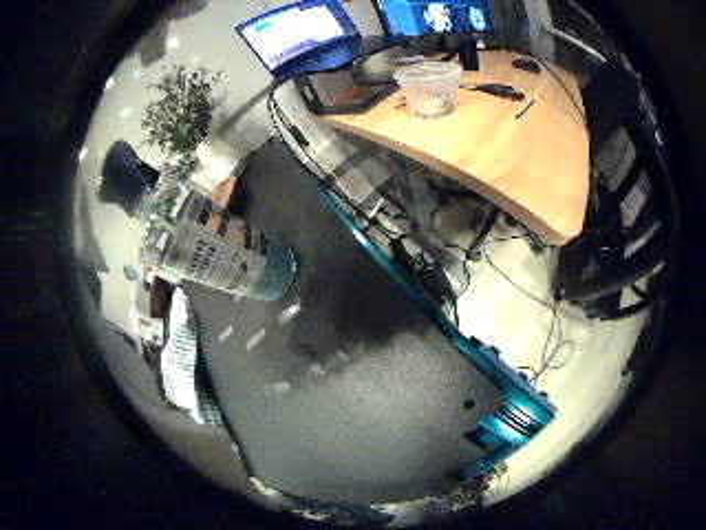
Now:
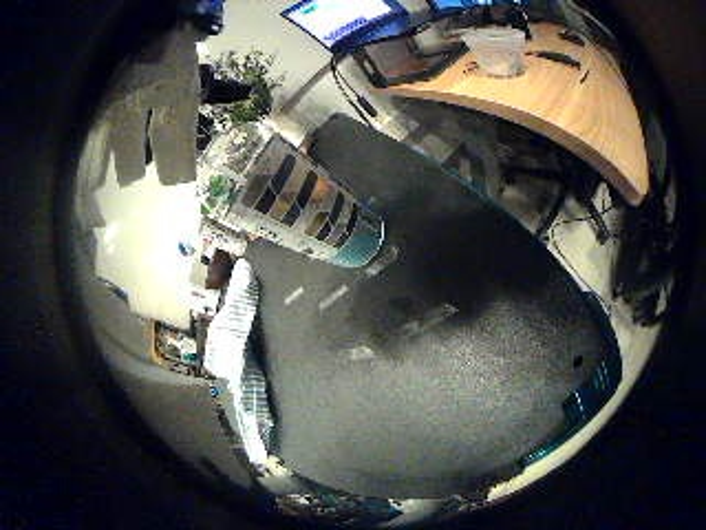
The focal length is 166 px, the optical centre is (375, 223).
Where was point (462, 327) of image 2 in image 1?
[360, 368]
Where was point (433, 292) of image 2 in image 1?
[334, 337]
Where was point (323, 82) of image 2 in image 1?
[264, 103]
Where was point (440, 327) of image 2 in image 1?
[342, 367]
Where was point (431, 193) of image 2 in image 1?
[336, 241]
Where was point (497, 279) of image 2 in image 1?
[387, 327]
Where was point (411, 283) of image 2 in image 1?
[317, 328]
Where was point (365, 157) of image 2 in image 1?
[286, 195]
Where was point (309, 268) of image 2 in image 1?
[236, 307]
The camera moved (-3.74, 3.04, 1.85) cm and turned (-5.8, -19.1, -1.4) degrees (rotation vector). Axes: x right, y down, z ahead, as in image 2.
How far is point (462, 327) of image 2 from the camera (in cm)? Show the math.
Same point in image 1: (360, 368)
Lens distortion: too large to triangulate
Estimated depth ~ 9.3 cm
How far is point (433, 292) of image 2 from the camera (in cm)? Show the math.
Same point in image 1: (334, 337)
Lens distortion: too large to triangulate
Estimated depth ~ 11.6 cm
